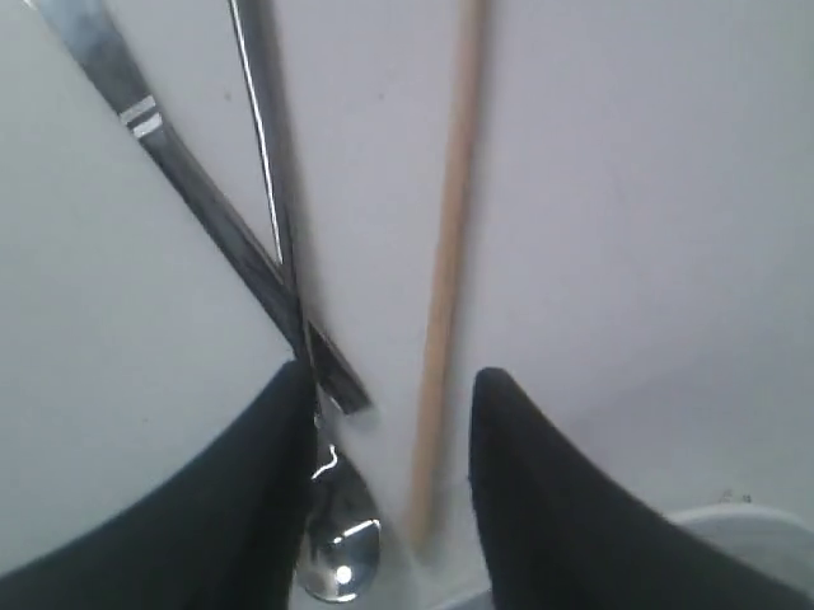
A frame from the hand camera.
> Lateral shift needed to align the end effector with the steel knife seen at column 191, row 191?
Left by 69mm
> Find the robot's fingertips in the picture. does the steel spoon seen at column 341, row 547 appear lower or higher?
Lower
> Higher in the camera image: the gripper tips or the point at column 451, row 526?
The gripper tips
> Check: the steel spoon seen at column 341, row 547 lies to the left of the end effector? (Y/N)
Y
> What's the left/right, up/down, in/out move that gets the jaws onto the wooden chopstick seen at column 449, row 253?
Right by 15mm, up by 7mm, forward by 102mm
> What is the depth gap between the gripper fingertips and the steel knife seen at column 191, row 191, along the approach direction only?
97mm
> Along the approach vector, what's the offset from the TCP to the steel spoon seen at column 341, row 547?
68mm
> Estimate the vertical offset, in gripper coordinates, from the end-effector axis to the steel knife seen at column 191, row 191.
Up by 30mm
